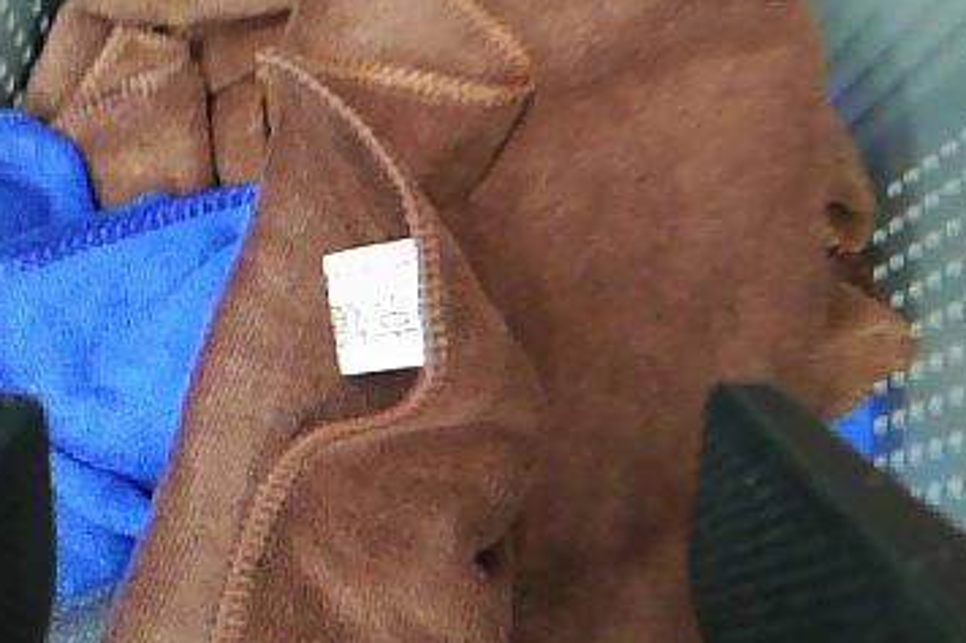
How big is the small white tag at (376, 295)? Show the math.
Real span: about 2.5 cm
Edges: (370, 245), (385, 369)
Span in pixels = sqrt((385 - 370)^2 + (369 - 245)^2) = 125 px
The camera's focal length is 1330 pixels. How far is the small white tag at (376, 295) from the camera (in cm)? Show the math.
Distance from the camera = focal length * real span / span in pixels = 1330 * 2.5 / 125 = 26.6 cm
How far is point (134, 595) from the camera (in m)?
0.275
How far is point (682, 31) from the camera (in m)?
0.334
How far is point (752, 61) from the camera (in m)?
0.334
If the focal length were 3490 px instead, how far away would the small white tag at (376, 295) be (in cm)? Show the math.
Distance from the camera = focal length * real span / span in pixels = 3490 * 2.5 / 125 = 69.8 cm
